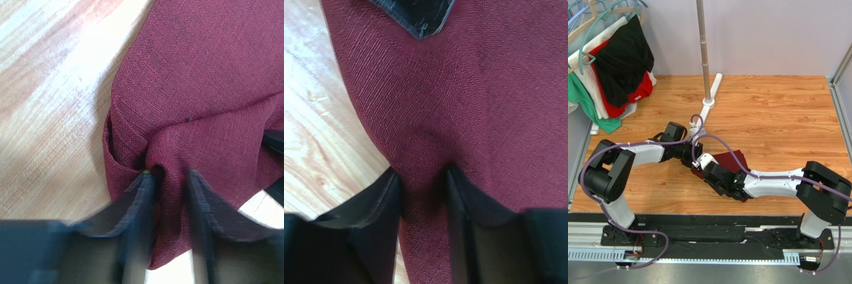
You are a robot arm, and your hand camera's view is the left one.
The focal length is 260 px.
how much left or right till im lined up with the napkin at pixel column 224, row 76
1) 1.5 inches right
2) 1.5 inches left
1) 1.5 inches right
How far forward is the napkin at pixel column 224, row 76, measured from the fingertips along where the gripper points?
1) 4.7 inches
2) 1.0 inches
3) 2.8 inches
4) 1.6 inches
3) 2.8 inches
